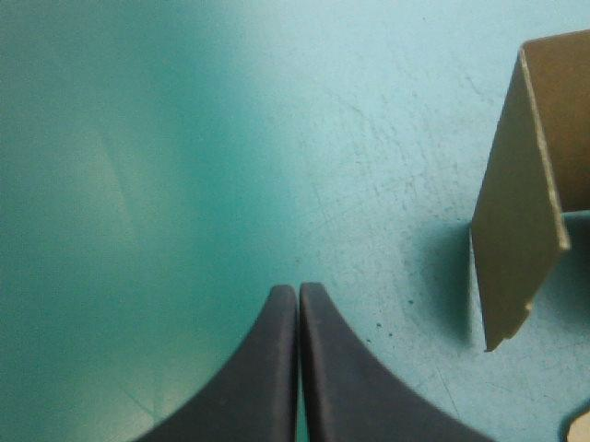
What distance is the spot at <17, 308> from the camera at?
15.0 inches
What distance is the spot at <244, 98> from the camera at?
16.5 inches
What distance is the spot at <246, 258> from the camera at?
14.6 inches
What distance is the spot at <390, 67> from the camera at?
16.1 inches
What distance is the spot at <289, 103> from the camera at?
16.2 inches
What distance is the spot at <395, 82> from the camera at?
15.9 inches
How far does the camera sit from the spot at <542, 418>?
12.3 inches
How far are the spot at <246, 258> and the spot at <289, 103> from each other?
5.7 inches
